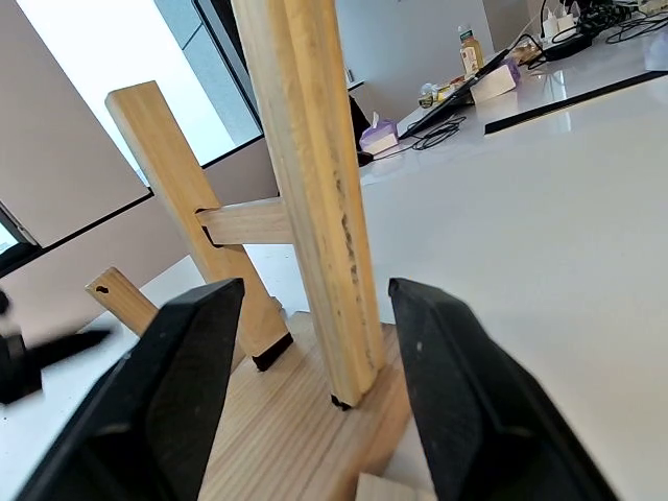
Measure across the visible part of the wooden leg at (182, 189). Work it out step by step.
Real size ≈ 21.2 cm
Edge pixels: (128, 88), (271, 355)
Size in the image = sqrt((271 - 128)^2 + (355 - 88)^2) = 303 px
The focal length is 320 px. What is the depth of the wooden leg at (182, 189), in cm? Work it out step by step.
Depth = focal length * real size / size in the image = 320 * 21.2 / 303 = 22.4 cm
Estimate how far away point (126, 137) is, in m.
0.219
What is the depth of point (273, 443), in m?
0.182
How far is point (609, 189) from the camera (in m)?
0.273
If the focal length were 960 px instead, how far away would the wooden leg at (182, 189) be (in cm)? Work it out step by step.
Depth = focal length * real size / size in the image = 960 * 21.2 / 303 = 67.2 cm
